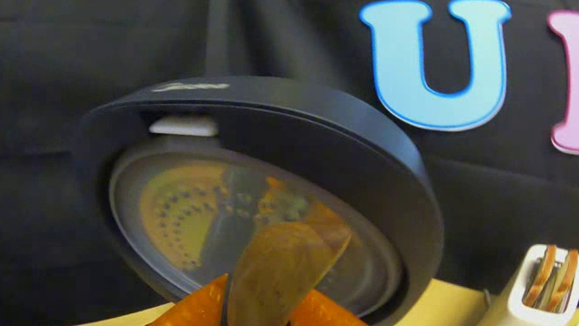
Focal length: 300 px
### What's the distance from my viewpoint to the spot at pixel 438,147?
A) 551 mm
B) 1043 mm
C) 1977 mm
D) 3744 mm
A

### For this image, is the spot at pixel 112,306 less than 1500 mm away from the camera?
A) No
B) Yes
B

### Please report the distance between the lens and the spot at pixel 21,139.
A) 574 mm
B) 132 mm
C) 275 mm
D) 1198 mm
A

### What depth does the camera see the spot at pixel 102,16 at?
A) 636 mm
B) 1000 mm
A

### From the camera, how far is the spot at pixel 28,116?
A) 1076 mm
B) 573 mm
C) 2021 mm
B

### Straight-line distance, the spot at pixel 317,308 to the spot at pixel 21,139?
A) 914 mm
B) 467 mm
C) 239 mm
A

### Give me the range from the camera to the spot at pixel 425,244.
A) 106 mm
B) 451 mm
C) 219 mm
A

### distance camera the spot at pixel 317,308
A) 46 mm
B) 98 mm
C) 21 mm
B

